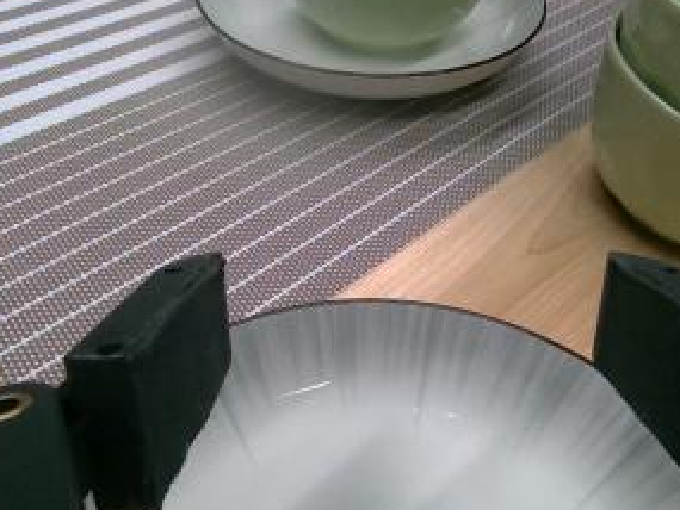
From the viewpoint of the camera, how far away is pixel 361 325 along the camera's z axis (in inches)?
5.77

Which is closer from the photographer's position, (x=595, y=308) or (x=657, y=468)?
(x=657, y=468)

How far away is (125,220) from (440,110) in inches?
6.52

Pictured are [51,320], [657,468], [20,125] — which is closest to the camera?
[657,468]

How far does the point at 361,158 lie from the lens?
25.7 centimetres

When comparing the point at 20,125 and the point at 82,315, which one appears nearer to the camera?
the point at 82,315

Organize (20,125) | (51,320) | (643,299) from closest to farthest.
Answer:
(643,299) → (51,320) → (20,125)

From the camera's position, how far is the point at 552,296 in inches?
8.17

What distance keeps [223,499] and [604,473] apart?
0.104 meters

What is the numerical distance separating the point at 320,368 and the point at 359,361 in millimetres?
11

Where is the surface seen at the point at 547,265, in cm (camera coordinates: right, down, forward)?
(8.8, 0.5, 21.6)

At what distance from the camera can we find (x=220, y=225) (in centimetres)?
22.5

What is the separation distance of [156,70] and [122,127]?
0.059m

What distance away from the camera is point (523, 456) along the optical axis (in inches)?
5.81

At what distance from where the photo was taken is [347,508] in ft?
0.472

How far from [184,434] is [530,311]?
15.8 centimetres

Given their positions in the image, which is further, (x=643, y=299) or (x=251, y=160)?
(x=251, y=160)

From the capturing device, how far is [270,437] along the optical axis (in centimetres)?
14.5

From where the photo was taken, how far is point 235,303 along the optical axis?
0.646ft

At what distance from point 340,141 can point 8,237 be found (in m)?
0.149

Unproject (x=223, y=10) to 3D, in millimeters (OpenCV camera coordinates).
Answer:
(-63, -133, 284)

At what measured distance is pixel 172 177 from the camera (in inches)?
9.33

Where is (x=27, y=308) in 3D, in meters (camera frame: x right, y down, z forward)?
(-0.103, 0.018, 0.175)
